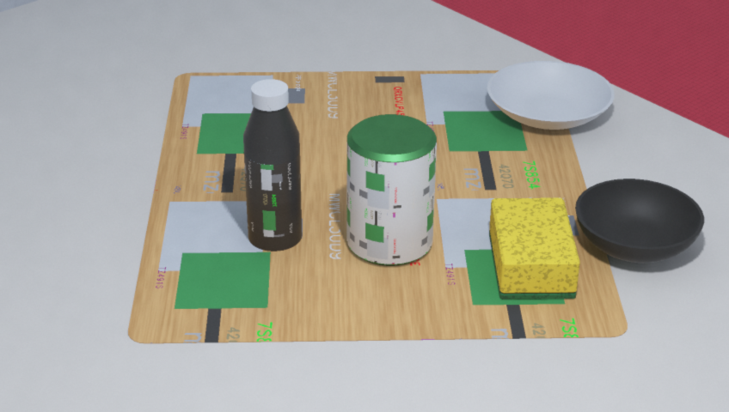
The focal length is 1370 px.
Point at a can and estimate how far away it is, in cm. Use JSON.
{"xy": [390, 189], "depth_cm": 111.4}
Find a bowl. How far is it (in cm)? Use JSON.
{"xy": [550, 93], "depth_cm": 140.6}
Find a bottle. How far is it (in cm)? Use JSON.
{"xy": [272, 169], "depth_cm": 113.2}
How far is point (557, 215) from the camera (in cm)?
115.9
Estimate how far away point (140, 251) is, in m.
1.179
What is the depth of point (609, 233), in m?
1.197
